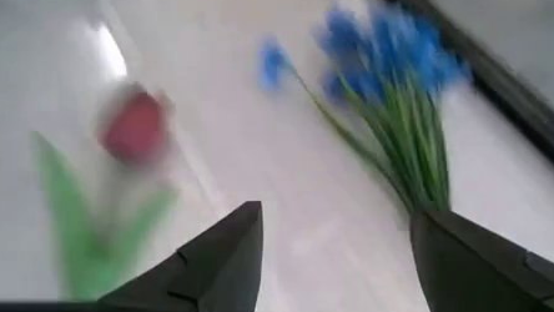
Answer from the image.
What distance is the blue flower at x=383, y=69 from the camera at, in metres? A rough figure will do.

Somewhere near 0.29m.

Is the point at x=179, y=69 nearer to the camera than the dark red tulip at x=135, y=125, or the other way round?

Going with the dark red tulip at x=135, y=125.

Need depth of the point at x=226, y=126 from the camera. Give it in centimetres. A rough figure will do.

The depth is 28cm.

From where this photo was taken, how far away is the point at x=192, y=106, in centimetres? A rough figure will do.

29cm or so.

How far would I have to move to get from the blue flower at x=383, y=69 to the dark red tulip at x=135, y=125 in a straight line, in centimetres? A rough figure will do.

~17cm

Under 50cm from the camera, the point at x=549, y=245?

Yes

